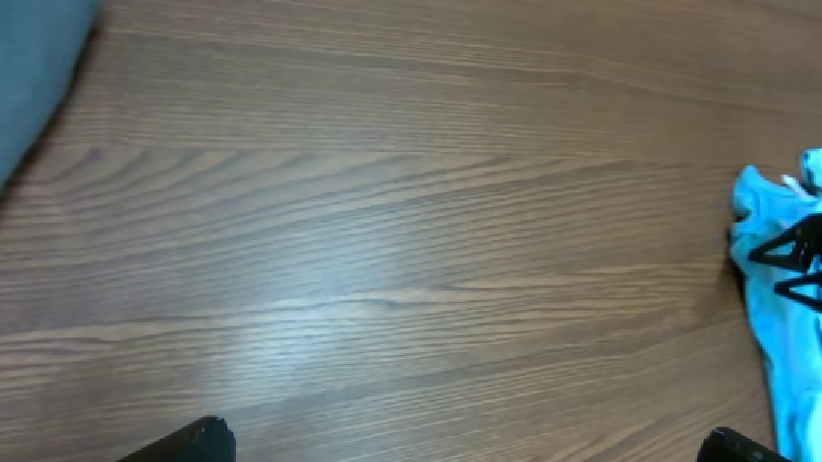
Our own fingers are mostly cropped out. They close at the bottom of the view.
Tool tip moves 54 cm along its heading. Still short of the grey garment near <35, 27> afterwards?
Nope.
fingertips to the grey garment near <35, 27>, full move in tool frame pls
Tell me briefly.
Go 24.5 cm left, 7.5 cm up and 23.7 cm forward.
